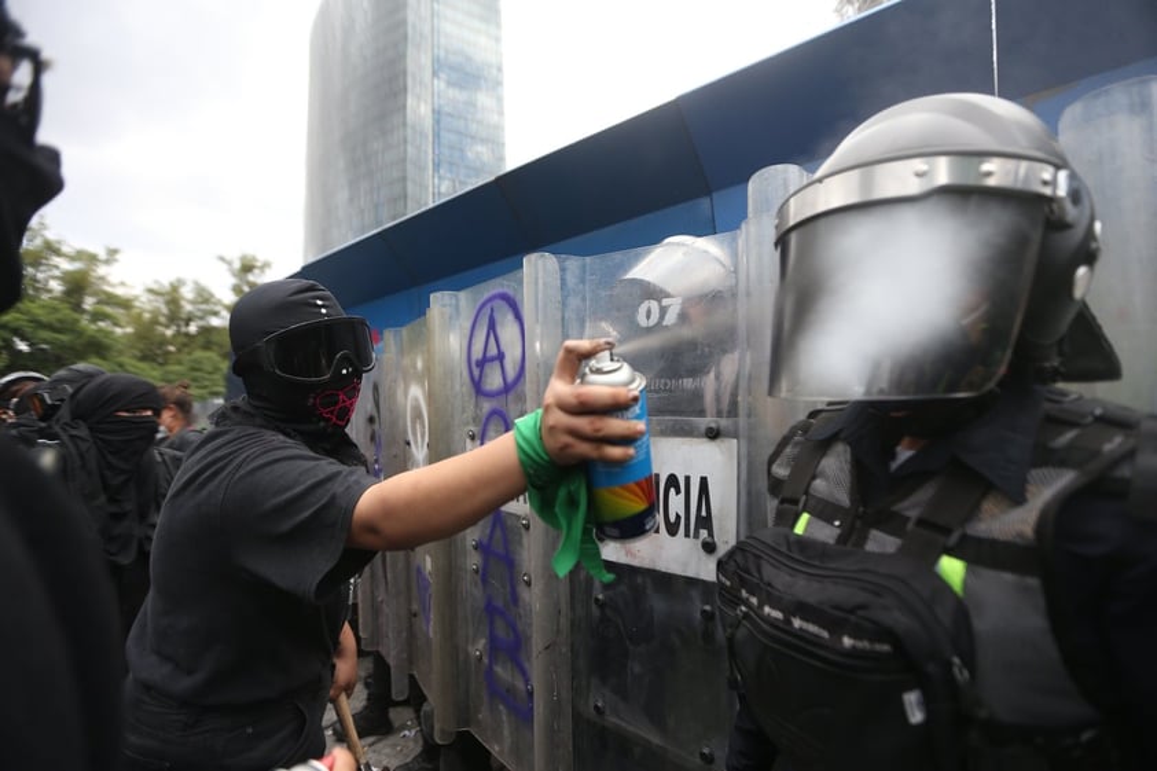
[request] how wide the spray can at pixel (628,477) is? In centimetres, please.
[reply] 5.8
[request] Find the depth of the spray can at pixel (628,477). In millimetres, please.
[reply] 667
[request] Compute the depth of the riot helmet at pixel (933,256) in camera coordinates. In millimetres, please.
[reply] 624
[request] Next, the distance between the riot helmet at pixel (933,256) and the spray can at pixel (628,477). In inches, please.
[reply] 12.7
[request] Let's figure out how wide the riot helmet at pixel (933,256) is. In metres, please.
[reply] 0.266
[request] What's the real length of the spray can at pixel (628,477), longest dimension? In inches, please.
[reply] 6.8
